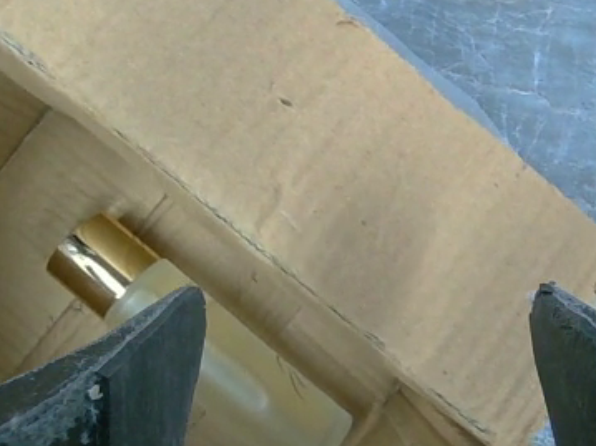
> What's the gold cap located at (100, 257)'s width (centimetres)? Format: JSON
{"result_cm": 3.9}
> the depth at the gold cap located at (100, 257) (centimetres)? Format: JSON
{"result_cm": 31.3}
